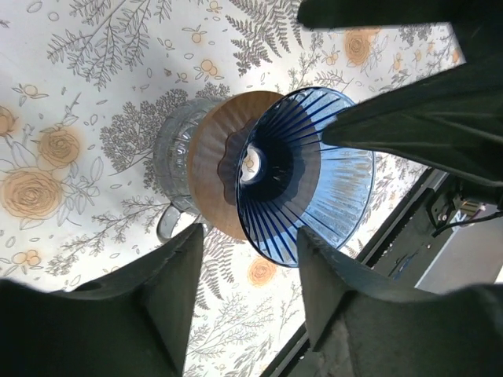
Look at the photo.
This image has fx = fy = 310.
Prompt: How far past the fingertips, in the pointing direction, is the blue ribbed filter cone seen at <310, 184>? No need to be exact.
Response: Roughly 0.06 m.

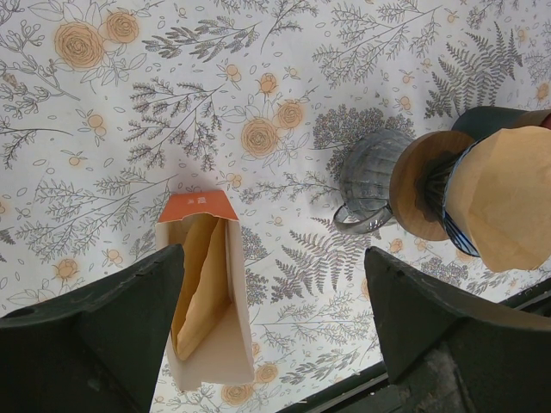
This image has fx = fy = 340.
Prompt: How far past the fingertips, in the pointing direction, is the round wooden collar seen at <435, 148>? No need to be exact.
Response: Roughly 0.15 m.

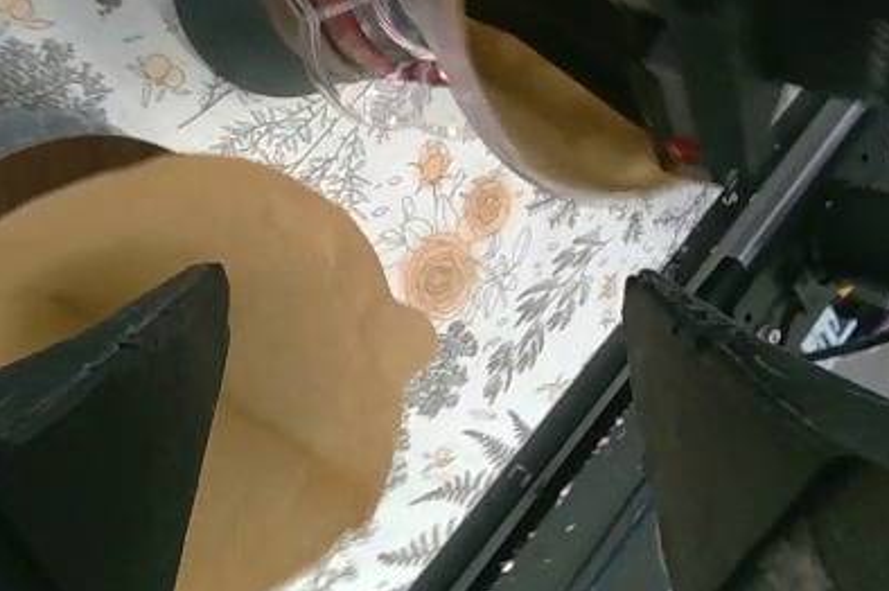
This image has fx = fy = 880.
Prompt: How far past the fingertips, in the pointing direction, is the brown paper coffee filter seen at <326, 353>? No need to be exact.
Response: Roughly 0.02 m.

